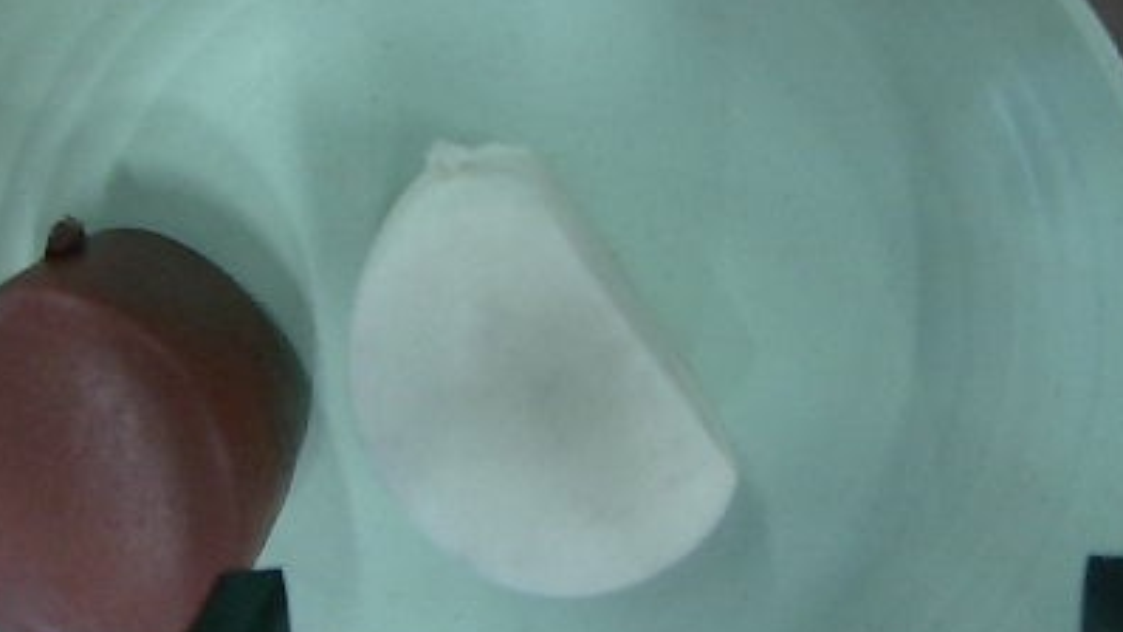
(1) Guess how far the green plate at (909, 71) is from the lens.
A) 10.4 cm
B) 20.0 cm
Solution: B
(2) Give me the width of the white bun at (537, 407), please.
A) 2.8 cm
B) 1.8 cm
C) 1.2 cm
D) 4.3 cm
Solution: D
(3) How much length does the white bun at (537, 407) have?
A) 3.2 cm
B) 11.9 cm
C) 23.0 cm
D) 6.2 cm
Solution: D
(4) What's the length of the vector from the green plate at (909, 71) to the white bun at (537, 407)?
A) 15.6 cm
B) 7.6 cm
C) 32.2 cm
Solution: B
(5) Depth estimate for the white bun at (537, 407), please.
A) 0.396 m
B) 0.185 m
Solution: B
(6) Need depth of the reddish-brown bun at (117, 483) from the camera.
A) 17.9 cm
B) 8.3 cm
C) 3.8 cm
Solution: A
